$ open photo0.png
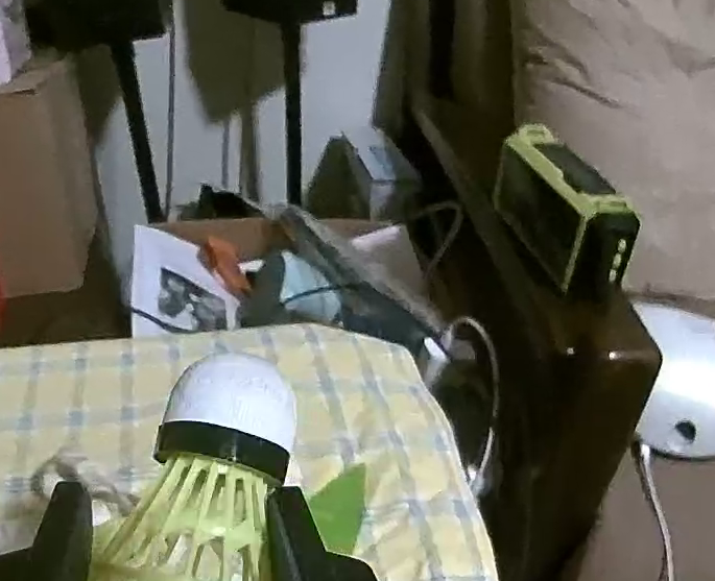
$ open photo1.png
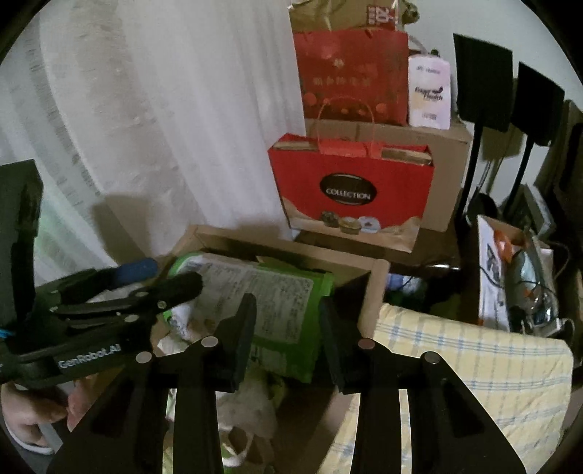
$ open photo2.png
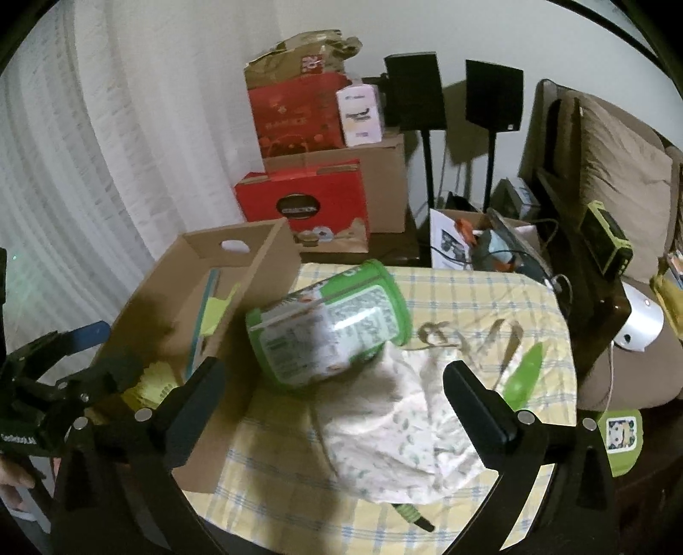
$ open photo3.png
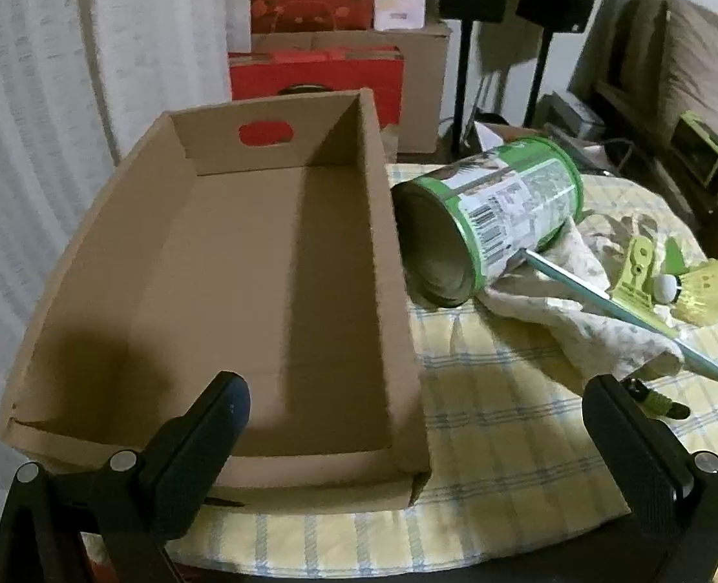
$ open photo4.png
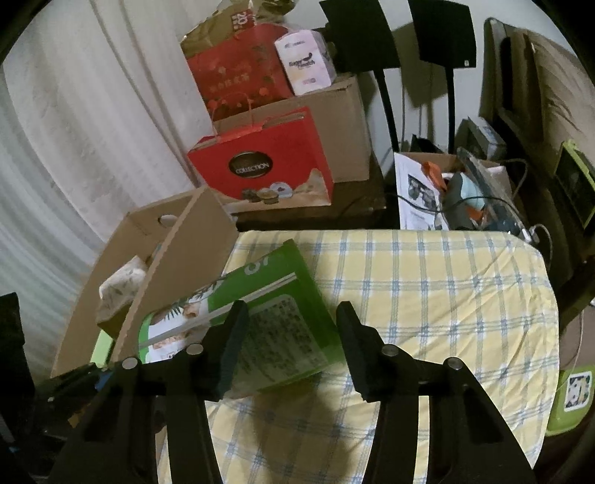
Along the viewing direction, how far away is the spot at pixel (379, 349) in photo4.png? 78 millimetres
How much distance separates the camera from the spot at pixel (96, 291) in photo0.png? 736 millimetres
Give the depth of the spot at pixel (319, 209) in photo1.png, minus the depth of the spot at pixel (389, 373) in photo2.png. 279 millimetres
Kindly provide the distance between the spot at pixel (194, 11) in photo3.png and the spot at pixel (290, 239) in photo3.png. 330 millimetres
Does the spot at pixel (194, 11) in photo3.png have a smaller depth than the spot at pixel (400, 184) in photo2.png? yes
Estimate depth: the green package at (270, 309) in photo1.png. 154 millimetres
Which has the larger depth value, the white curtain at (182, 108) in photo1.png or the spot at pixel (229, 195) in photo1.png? the spot at pixel (229, 195) in photo1.png
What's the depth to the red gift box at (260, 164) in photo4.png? 504 millimetres
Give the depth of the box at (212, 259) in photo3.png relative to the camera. 344 millimetres
